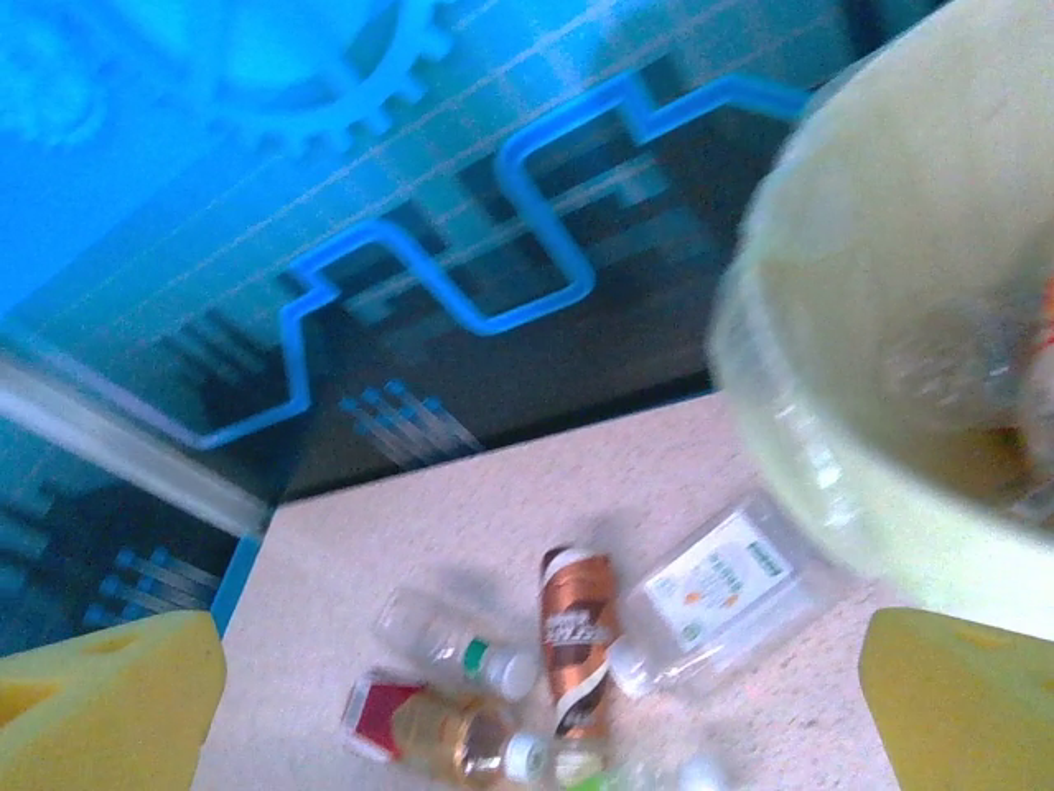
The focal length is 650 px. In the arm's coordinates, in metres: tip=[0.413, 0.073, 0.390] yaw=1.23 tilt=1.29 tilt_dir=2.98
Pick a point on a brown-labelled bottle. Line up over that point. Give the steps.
Brown-labelled bottle: at (577, 635)
Going straight down, the gripper lands: below the image
Gap right in the image ≈ -0.170 m
Gap up in the image ≈ 0.170 m
Image right, in the arm's axes = (cos(yaw), sin(yaw)) = (cos(1.23), sin(1.23)) = (0.334, 0.942)
Image up, in the arm's axes = (-sin(yaw), cos(yaw)) = (-0.942, 0.334)
Move = gap right × image right + gap up × image up = -0.170 × (0.334, 0.942) + 0.170 × (-0.942, 0.334) = (-0.217, -0.103) m
New position = tip + move = (0.413, 0.073) + (-0.217, -0.103) = (0.196, -0.030) m
Distance to move = √((-0.217)² + (-0.103)²) = 0.240 m
Already lined up (within 0.02 m)? 0.240 ≥ 0.02, so no
